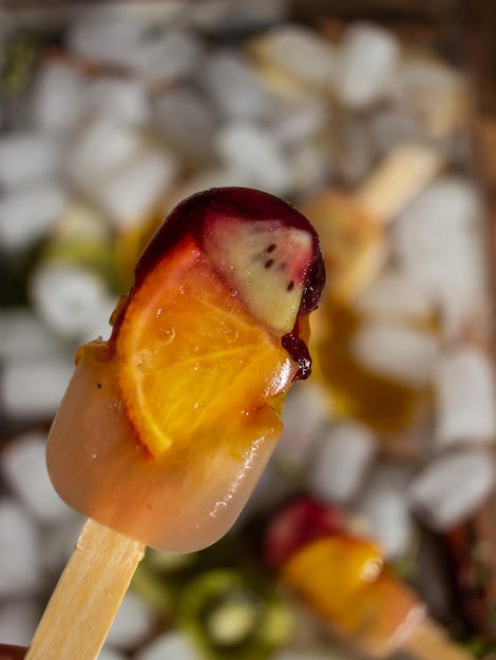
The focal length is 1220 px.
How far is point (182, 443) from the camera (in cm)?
22.6
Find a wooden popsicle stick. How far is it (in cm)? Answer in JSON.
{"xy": [87, 596], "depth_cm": 22.6}
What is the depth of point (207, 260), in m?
0.221
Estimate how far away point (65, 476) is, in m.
0.229
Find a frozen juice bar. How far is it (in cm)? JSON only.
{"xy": [190, 372], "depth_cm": 22.1}
